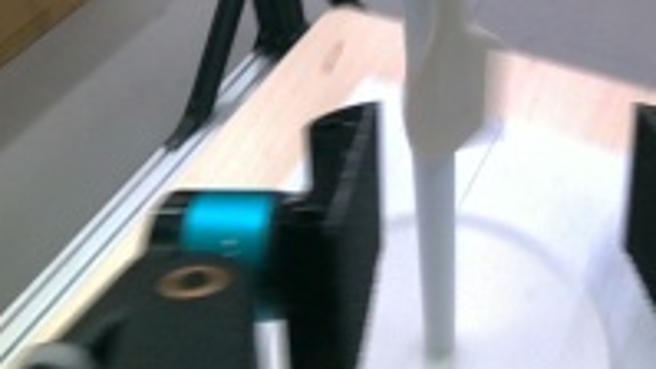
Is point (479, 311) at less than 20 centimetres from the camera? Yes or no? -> No
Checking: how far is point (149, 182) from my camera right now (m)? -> 1.414 metres
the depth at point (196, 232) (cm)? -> 8.5 centimetres
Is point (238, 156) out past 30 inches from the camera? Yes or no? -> No
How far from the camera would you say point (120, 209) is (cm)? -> 138.1 centimetres
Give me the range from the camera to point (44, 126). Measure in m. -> 1.551 metres
